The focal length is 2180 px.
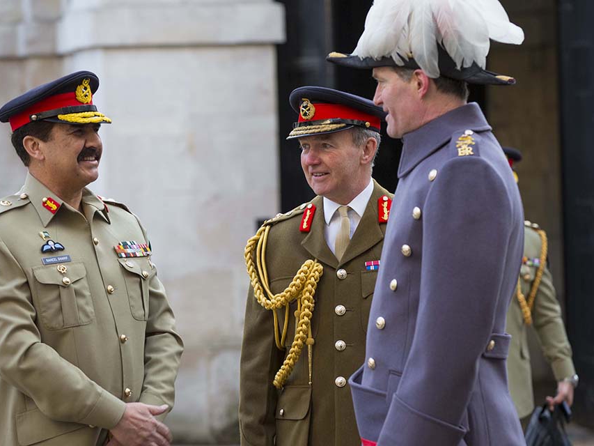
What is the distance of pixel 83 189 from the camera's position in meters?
7.71

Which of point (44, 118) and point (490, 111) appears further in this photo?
point (490, 111)

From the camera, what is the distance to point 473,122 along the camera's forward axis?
535cm

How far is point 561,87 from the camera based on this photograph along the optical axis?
1517cm

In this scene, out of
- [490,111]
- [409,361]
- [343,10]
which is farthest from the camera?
[490,111]

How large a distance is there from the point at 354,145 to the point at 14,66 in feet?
30.4

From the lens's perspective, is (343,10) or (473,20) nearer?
(473,20)

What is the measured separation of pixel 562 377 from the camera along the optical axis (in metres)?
11.8

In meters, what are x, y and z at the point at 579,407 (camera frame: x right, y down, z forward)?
(1.98, 1.29, 15.24)

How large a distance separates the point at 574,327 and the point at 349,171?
26.3 ft

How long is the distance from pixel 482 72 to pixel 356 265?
6.60ft

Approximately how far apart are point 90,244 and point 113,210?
59 centimetres

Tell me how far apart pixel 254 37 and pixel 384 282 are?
362 inches

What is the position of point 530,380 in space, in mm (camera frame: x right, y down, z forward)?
(1254, 848, 11726)

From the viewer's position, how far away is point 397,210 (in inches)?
210

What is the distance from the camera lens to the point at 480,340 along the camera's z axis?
4795mm

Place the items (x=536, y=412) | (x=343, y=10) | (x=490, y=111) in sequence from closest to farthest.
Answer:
(x=536, y=412)
(x=343, y=10)
(x=490, y=111)

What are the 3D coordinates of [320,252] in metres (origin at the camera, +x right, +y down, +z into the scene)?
(0.08, 0.10, 7.34)

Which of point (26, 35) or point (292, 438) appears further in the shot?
point (26, 35)

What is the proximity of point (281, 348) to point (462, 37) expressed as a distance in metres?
2.41

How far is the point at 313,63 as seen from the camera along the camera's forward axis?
14.5 meters

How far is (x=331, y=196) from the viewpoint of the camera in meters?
7.50

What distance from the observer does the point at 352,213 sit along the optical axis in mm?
7497
